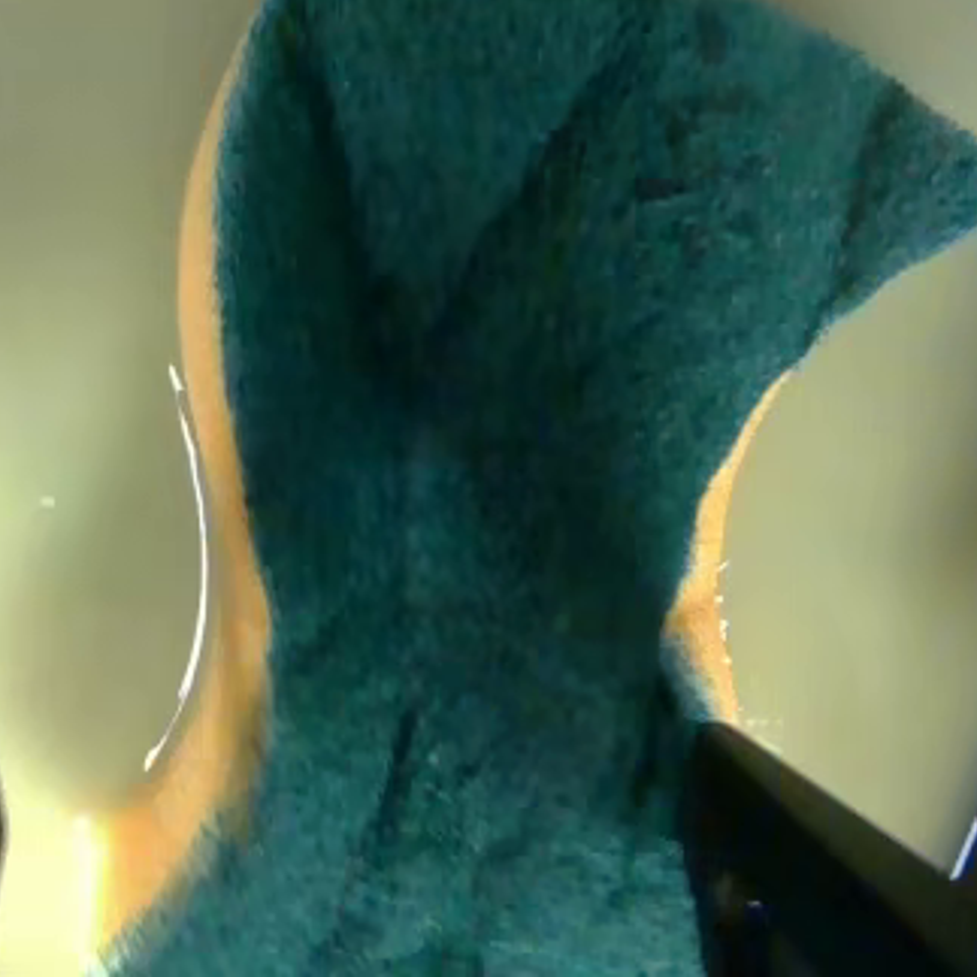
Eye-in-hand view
How far across, left or right, is the dark green sponge seen at (576,179) from the jaws? No need to be exact. About 2cm right, I think.
How far forward until the jaws are level with the dark green sponge seen at (576,179)? No need to be exact. 1cm more.
In the robot's wrist image, does the tool tip move up or down to aim at the dark green sponge seen at (576,179)? Up from the camera's view.
